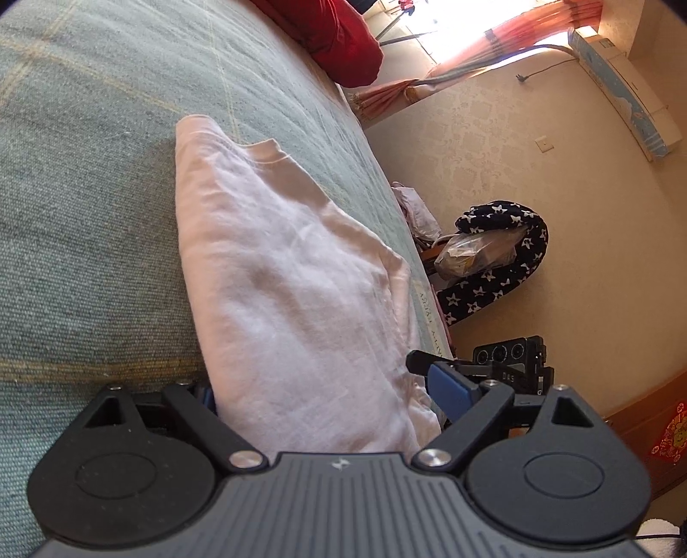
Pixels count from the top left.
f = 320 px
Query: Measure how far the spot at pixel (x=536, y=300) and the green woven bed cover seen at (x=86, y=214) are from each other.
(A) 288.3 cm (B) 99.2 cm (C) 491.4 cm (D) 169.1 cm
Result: (D) 169.1 cm
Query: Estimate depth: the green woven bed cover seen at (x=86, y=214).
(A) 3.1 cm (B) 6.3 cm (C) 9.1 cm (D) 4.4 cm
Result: (C) 9.1 cm
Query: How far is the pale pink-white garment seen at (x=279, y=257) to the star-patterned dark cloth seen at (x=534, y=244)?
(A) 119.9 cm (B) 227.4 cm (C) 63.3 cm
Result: (A) 119.9 cm
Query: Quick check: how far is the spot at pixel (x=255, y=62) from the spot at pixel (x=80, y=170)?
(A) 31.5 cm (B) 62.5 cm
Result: (A) 31.5 cm
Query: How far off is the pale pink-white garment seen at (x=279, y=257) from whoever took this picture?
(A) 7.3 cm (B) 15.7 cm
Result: (B) 15.7 cm
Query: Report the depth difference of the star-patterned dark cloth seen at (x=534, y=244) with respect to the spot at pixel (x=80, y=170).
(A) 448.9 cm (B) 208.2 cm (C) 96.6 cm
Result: (C) 96.6 cm
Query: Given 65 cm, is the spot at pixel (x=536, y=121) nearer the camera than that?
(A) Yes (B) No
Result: (B) No
